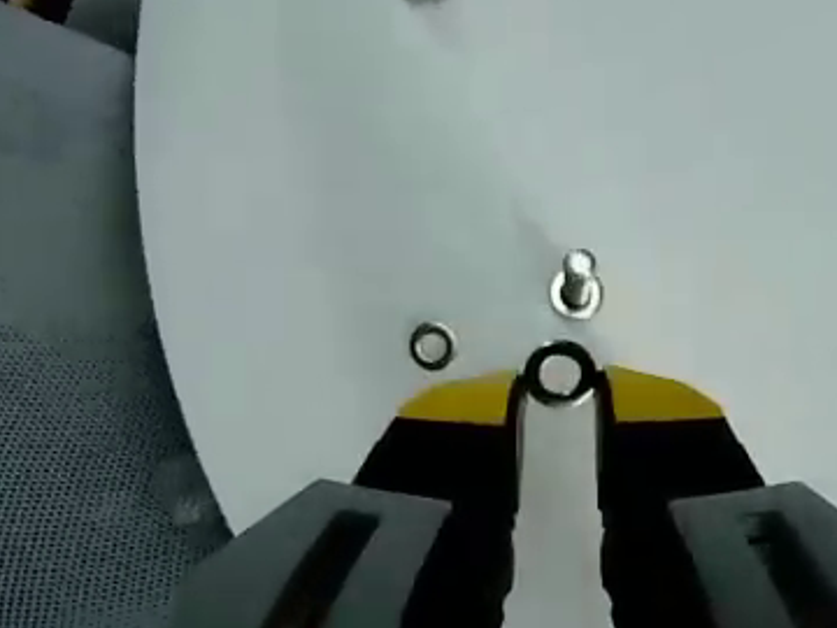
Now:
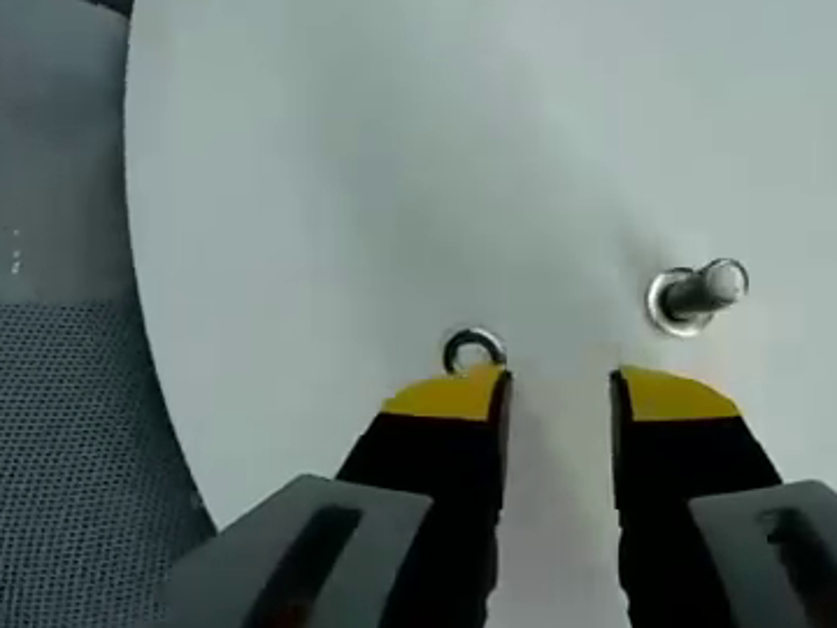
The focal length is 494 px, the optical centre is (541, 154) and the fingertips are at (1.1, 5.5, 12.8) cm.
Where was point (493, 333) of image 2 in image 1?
[448, 325]
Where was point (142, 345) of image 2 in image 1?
[157, 355]
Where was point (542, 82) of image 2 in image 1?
[495, 126]
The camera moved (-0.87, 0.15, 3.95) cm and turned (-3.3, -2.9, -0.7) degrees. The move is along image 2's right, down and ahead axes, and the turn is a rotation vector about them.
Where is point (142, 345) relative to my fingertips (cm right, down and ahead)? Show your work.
Same point in image 1: (157, 355)
Lens distortion: large, but it mostly cancels out here
Without the rotation = (157, 355) rotated by (3.3, 2.9, 0.7) degrees = (201, 312)
Parallax in x = 201 - 142 = 59 px
Pixels from centre = 201 - 541 = -340 px
Depth = (focal length * move right - pixels from centre * move ahead) / parallax = (494 * (-0.87) - (-340) * 3.95) / 59 = (-429.78 - (-1343)) / 59 = 913.22 / 59 = 15.5 cm
Right of the camera ≈ -18.0 cm
Down from the camera ≈ 8.7 cm
From the fingertips = (right, down, depth) - fingertips = (-18.0, 8.7, 15.5) - (1.1, 5.5, 12.8) = (-19.1, 3.2, 2.7) cm
Would the fingertips close on that exact spot? no
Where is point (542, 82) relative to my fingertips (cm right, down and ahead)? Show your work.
Same point in image 1: (495, 126)
Lens distortion: small
Without the rotation = (495, 126) rotated by (3.3, 2.9, 0.7) degrees = (520, 97)
Parallax in x = 520 - 542 = -22 px
Pixels from centre = 520 - 541 = -21 px
Depth = (focal length * move right - pixels from centre * move ahead) / parallax = (494 * (-0.87) - (-21) * 3.95) / (-22) = (-429.78 - (-82.95)) / (-22) = -346.83 / (-22) = 15.8 cm
Right of the camera = (x - centre x) * depth / focal length = (542 - 541) * 15.8 / 494 = 0.0 cm
Down from the camera = (y - centre y) * depth / focal length = (82 - 154) * 15.8 / 494 = -2.3 cm
From the fingertips = (right, down, depth) - fingertips = (0.0, -2.3, 15.8) - (1.1, 5.5, 12.8) = (-1.1, -7.8, 3.0) cm
Would the fingertips close on that exact spot? no
